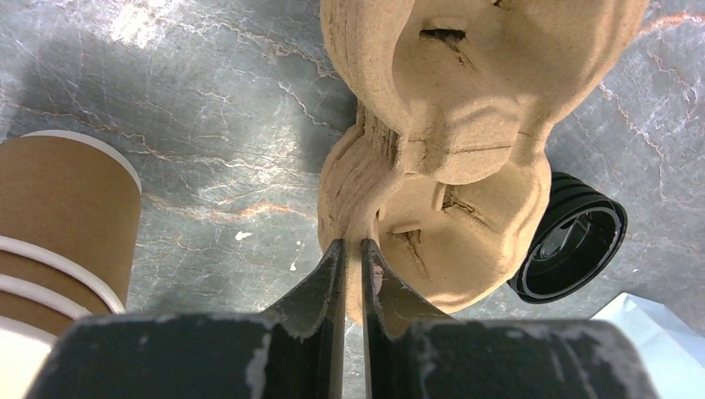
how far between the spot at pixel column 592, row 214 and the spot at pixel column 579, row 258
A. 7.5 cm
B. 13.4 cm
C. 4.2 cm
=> C. 4.2 cm
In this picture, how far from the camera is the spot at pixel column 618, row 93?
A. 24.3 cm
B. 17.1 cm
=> A. 24.3 cm
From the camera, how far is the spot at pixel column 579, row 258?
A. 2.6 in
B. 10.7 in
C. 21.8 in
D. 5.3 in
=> B. 10.7 in
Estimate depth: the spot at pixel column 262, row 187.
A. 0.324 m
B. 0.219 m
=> B. 0.219 m
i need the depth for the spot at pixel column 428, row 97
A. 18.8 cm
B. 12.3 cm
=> B. 12.3 cm
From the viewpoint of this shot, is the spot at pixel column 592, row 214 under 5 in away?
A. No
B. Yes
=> A. No
